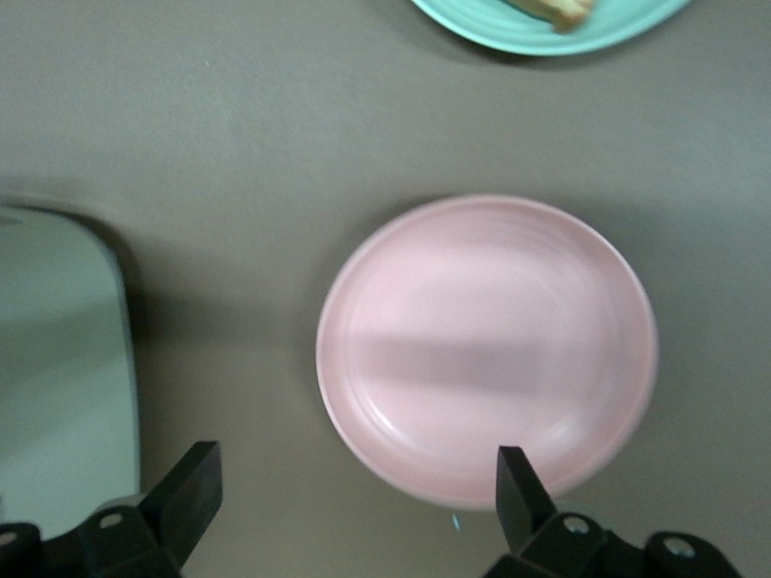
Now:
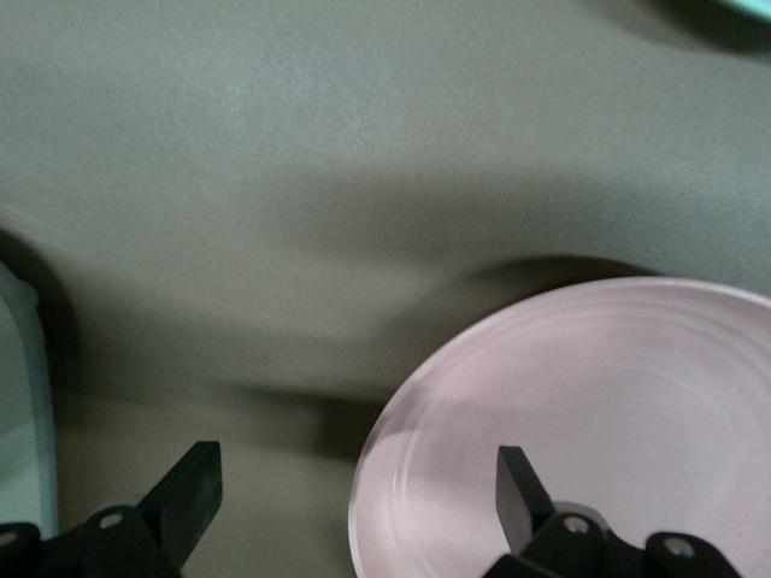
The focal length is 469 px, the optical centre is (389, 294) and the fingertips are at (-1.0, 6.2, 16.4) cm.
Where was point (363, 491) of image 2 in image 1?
[328, 388]
